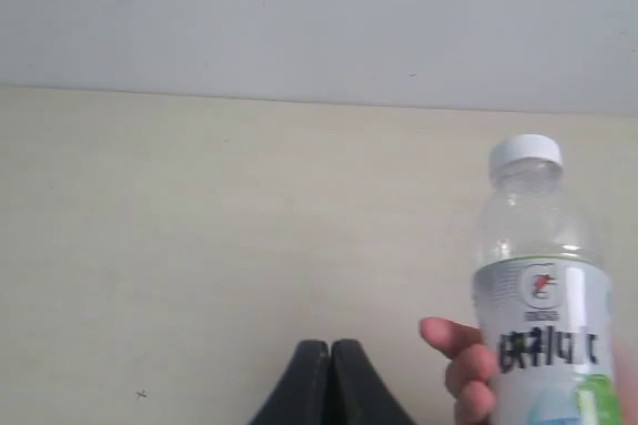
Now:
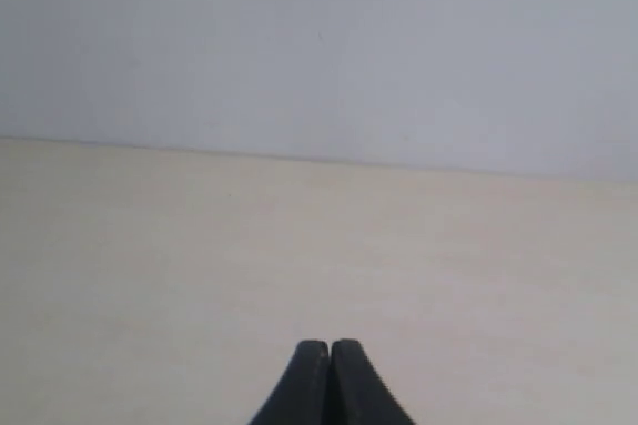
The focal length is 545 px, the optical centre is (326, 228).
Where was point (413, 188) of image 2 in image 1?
[418, 128]
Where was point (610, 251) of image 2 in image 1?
[627, 190]
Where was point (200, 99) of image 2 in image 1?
[190, 35]
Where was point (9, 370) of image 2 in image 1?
[5, 323]
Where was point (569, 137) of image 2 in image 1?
[587, 68]
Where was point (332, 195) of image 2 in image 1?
[333, 138]
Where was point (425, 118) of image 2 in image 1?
[432, 51]
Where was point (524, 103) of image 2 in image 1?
[539, 32]
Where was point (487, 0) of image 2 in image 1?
out of view
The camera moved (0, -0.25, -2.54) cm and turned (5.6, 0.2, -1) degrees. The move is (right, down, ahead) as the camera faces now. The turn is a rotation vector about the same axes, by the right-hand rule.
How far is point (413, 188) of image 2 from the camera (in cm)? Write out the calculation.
Same point in image 1: (418, 128)
Lens distortion: small
Without the rotation = (418, 128) rotated by (-5.6, -0.2, 1) degrees = (416, 184)
Shift in y = 184 - 188 = -4 px, too small to triangulate
Estimated depth: about 65.4 cm
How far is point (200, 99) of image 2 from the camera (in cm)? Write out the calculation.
Same point in image 1: (190, 35)
Lens distortion: small
Without the rotation = (190, 35) rotated by (-5.6, -0.2, 1) degrees = (195, 91)
Shift in y = 91 - 99 = -8 px, too small to triangulate
Estimated depth: about 67.2 cm
